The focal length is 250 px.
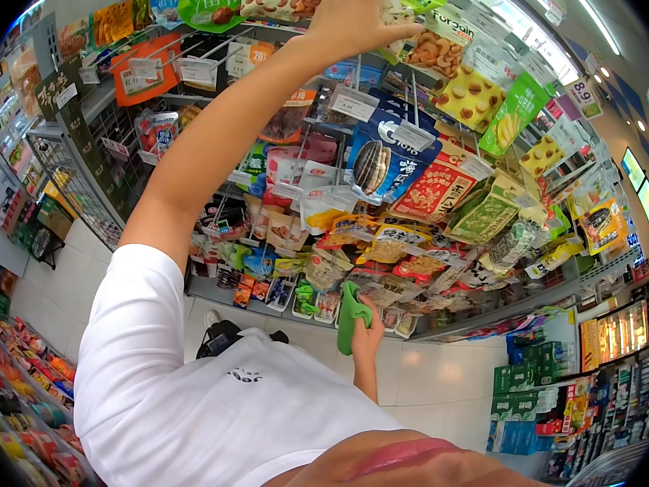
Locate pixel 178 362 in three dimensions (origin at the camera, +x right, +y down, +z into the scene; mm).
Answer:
(-143, 117, 194)

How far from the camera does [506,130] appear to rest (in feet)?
1.118

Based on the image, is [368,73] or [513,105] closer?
[513,105]

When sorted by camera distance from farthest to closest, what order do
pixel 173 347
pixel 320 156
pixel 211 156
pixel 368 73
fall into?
pixel 320 156
pixel 368 73
pixel 211 156
pixel 173 347

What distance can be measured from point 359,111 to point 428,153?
0.546 ft

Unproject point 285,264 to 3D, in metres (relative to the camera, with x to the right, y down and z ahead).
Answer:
(-0.174, 0.093, 1.111)

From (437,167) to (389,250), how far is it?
37.9 centimetres

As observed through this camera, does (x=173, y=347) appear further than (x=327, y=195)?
No

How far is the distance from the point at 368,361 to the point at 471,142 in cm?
49.9

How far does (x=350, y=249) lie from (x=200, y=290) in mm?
1001

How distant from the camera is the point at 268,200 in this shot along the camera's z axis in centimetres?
72.9

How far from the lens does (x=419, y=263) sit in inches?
31.37

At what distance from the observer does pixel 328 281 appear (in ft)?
3.465

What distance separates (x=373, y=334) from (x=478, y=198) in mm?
377

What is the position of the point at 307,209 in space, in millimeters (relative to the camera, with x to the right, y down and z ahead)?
(-43, -87, 626)

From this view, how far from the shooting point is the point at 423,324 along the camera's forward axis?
1.564 m

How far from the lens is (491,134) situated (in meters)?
0.354

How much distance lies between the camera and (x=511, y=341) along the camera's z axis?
68.25 inches

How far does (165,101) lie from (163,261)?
63.0cm

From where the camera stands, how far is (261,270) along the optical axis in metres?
1.146

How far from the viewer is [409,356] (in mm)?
1652

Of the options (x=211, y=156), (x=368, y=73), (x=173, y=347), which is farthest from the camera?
(x=368, y=73)
